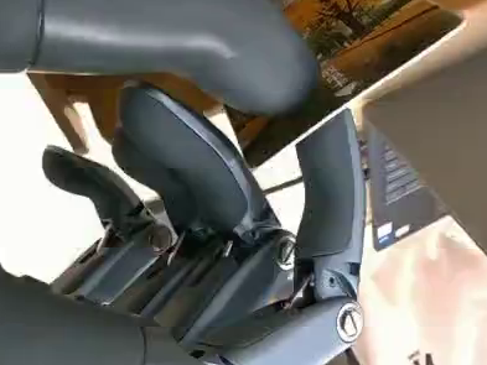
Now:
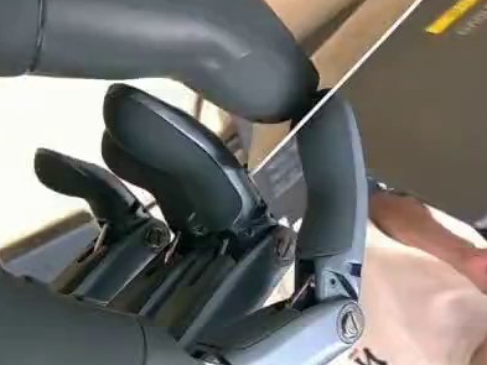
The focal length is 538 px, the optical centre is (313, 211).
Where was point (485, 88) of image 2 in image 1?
out of view
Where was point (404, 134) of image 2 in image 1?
out of view
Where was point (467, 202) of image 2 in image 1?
out of view
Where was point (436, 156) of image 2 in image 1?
out of view
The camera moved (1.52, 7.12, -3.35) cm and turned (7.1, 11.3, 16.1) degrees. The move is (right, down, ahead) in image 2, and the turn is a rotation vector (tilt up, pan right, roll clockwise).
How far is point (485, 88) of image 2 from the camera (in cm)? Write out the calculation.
Same point in image 1: out of view, so can't triangulate
Depth by eye ≈ 37.0 cm
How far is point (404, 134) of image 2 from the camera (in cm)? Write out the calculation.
Same point in image 1: out of view, so can't triangulate
Depth by eye ≈ 36.1 cm
